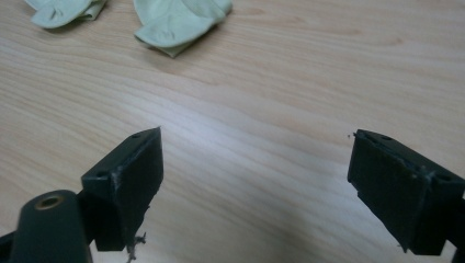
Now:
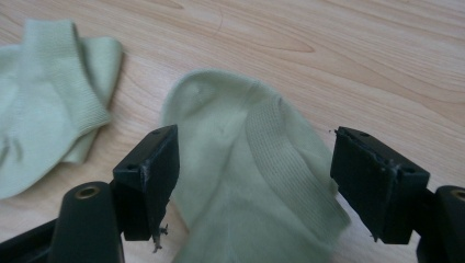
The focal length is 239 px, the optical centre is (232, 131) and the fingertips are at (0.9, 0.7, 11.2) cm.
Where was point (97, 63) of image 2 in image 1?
out of view
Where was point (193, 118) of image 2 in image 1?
out of view
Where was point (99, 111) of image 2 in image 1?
out of view
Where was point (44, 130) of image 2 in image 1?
[75, 0]
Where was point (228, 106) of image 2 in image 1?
out of view
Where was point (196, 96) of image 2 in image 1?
out of view
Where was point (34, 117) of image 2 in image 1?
out of view
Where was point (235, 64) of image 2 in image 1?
out of view
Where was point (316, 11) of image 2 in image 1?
out of view
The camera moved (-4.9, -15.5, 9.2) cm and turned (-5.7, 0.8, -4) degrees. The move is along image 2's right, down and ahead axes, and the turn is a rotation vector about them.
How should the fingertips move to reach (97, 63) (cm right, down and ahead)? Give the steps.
In image 1: out of view, so can't triangulate
Estimated depth ~ 14.4 cm
Right of the camera = (x - centre x) * depth / focal length = (97 - 232) * 14.4 / 239 = -8.1 cm
Down from the camera = (y - centre y) * depth / focal length = (63 - 131) * 14.4 / 239 = -4.1 cm
Offset = (right, down, depth) - fingertips = (-8.1, -4.1, 14.4) - (0.9, 0.7, 11.2) = (-9.0, -4.8, 3.2) cm
Is that point where the fingertips would close? no
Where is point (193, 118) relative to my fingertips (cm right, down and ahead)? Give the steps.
In image 1: out of view, so can't triangulate
Estimated depth ~ 10.8 cm
Right of the camera = (x - centre x) * depth / focal length = (193 - 232) * 10.8 / 239 = -1.8 cm
Down from the camera = (y - centre y) * depth / focal length = (118 - 131) * 10.8 / 239 = -0.6 cm
Offset = (right, down, depth) - fingertips = (-1.8, -0.6, 10.8) - (0.9, 0.7, 11.2) = (-2.7, -1.3, -0.4) cm
Is that point where the fingertips would close? maybe
